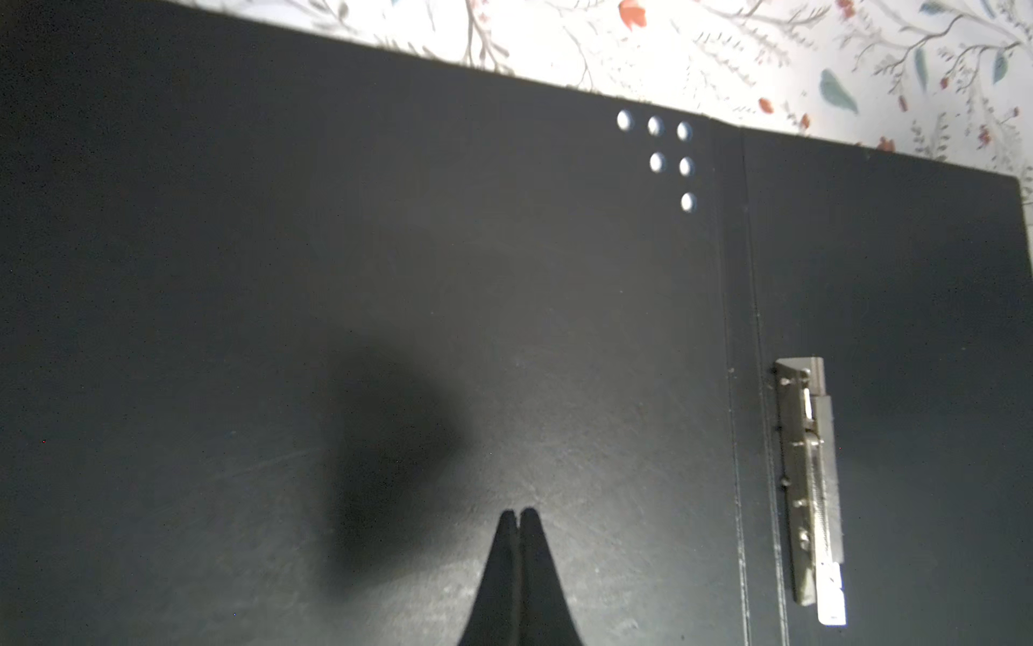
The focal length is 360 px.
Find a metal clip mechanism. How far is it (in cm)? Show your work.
Location: (805, 405)
Edge pixels: (786, 494), (838, 489)
Apparent size = √((838 - 786)² + (494 - 489)²) = 52 px
Physical size ≈ 2.4 cm
Depth = focal length · physical size / apparent size = 360 · 2.4 / 52 = 16.6 cm
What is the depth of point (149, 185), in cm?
10.2
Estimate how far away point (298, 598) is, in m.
0.10
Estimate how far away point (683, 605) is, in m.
0.14
